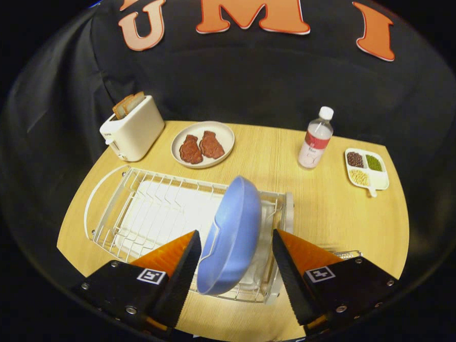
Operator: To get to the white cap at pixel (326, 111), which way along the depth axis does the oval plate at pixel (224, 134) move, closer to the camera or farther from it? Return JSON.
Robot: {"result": "closer"}
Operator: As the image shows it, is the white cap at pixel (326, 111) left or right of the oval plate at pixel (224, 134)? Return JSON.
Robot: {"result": "right"}
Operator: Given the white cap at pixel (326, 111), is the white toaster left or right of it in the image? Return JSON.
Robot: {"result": "left"}
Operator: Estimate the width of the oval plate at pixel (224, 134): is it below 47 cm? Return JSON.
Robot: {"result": true}
